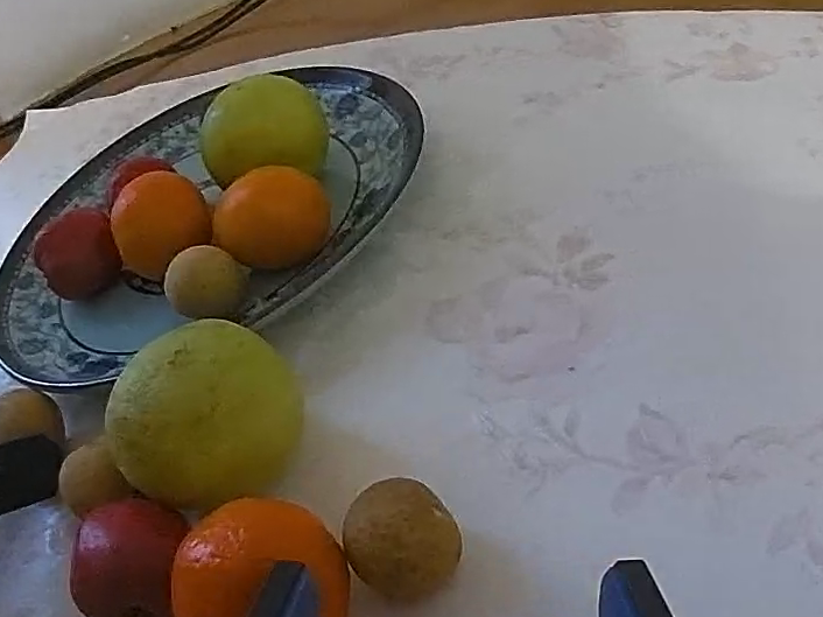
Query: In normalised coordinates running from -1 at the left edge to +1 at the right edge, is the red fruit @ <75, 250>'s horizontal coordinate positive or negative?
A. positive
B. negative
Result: B
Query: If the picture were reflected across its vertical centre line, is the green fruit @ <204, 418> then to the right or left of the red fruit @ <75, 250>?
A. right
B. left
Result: B
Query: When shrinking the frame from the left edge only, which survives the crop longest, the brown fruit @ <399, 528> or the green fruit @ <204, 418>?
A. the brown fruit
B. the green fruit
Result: A
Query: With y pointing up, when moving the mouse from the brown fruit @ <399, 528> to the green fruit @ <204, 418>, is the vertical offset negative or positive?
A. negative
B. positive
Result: B
